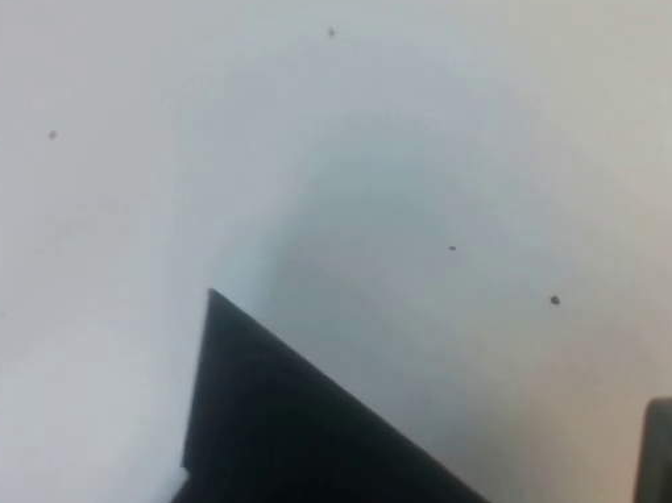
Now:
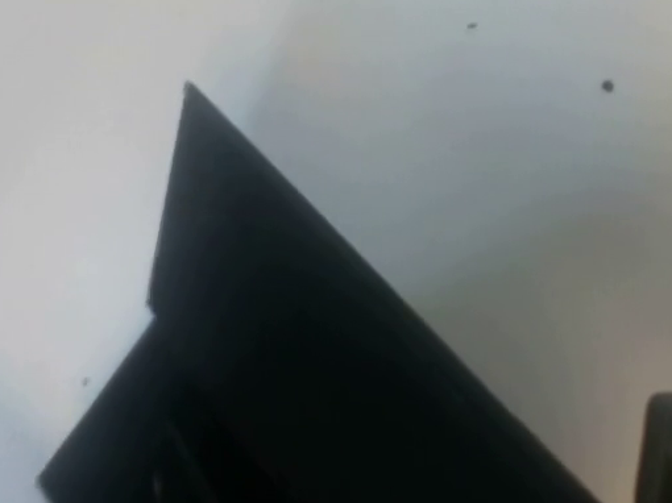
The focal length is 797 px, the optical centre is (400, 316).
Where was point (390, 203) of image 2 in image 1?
[378, 379]
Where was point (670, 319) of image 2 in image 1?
[604, 481]
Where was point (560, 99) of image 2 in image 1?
[515, 306]
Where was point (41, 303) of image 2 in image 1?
[48, 457]
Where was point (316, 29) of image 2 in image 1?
[317, 238]
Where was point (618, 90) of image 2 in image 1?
[563, 303]
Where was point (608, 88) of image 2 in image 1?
[555, 302]
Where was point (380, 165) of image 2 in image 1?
[369, 348]
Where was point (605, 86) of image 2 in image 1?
[553, 300]
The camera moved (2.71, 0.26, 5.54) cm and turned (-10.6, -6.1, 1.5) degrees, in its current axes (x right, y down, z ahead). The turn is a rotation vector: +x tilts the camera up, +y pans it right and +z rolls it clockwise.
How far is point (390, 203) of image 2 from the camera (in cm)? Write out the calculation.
Match in image 1: (378, 379)
Lens distortion: small
Without the rotation = (378, 379) rotated by (10.6, 6.1, -1.5) degrees = (463, 230)
Parallax in x = 463 - 390 = 73 px
Pixels from centre = 463 - 400 = 63 px
Depth = (focal length * move right - pixels from centre * move ahead) / parallax = (797 * 2.71 - 63 * 5.54) / 73 = (2159.87 - 349.02) / 73 = 1810.85 / 73 = 24.8 cm
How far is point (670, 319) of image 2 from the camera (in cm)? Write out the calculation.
Match in image 1: (604, 481)
Lens distortion: small
Without the rotation = (604, 481) rotated by (10.6, 6.1, -1.5) degrees = (695, 328)
Parallax in x = 695 - 670 = 25 px
Pixels from centre = 695 - 400 = 295 px
Depth = (focal length * move right - pixels from centre * move ahead) / parallax = (797 * 2.71 - 295 * 5.54) / 25 = (2159.87 - 1634.3) / 25 = 525.57 / 25 = 21.0 cm
